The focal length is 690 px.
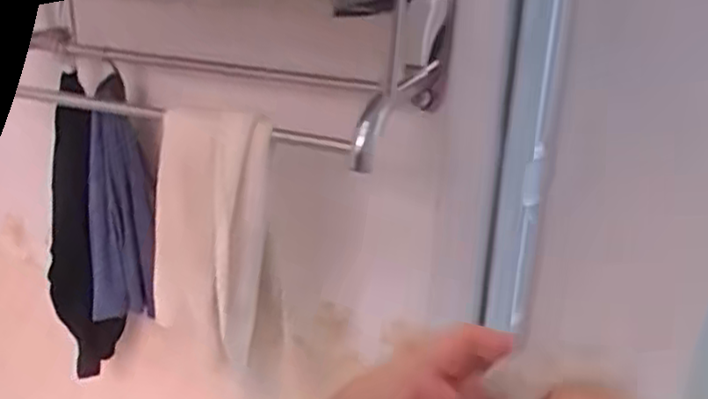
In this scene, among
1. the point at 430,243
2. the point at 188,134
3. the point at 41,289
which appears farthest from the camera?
the point at 41,289

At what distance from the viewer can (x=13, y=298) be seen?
1.244 metres

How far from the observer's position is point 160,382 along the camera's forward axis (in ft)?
3.520

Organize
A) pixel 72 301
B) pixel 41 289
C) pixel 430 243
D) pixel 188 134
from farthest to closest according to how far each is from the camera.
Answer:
pixel 41 289
pixel 72 301
pixel 430 243
pixel 188 134

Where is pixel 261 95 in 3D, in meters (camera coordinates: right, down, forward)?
(-0.109, -0.122, 0.814)

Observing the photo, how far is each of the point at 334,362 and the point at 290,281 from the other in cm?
15.4

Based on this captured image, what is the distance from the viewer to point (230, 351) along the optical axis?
76.2cm

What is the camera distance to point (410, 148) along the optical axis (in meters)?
0.759

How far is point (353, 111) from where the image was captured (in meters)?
0.728

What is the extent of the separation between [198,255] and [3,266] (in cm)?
67.7

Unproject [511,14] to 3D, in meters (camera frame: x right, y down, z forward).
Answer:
(0.189, -0.221, 0.829)

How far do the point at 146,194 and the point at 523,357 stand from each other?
70.2 cm

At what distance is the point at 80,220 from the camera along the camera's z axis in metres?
0.953

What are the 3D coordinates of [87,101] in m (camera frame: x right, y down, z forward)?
(-0.324, -0.119, 0.842)

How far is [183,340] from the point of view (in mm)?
1009

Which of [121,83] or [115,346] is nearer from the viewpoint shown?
[121,83]

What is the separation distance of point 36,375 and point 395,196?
0.849 meters

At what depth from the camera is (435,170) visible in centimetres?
75.4

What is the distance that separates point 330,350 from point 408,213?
23.4cm

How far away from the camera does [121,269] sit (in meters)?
0.945

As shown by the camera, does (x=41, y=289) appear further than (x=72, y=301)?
Yes

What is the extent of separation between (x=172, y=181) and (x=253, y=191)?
12.4 centimetres

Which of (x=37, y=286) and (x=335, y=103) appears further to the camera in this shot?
(x=37, y=286)
